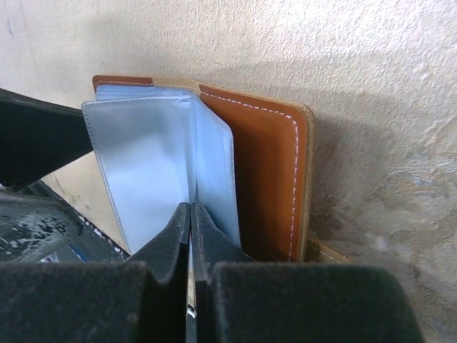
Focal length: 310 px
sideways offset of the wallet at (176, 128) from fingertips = Left: 0.6 centimeters
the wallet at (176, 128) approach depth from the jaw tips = 2.2 centimeters
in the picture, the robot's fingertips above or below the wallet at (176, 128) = Below
